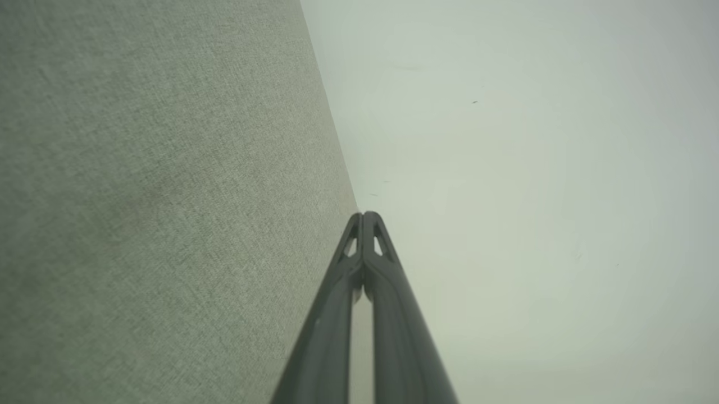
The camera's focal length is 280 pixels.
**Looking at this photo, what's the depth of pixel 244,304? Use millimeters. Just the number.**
201

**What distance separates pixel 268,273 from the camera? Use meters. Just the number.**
0.229

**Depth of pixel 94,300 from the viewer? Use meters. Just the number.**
0.115

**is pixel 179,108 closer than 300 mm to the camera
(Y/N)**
Y.

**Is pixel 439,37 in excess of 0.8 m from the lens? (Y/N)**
N.

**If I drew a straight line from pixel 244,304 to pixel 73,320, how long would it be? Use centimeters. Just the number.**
10.2

